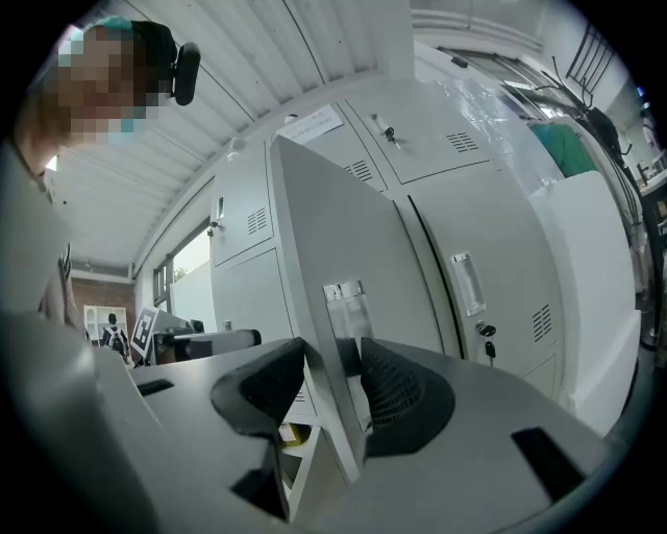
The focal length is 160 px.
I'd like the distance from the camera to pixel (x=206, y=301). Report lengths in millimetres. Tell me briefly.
In camera coordinates, pixel (x=206, y=301) has a depth of 1551mm.
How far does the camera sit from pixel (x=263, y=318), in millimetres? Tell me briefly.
From the viewpoint of this photo, pixel (x=263, y=318) is 358mm away.
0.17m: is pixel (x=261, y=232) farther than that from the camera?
yes
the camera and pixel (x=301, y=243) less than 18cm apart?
yes
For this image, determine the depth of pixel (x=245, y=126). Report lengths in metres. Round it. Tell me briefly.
Along the camera's viewing axis, pixel (x=245, y=126) is 1.10m out.
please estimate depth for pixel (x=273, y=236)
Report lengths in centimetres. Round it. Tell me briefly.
The estimated depth of pixel (x=273, y=236) from the camera is 38cm.
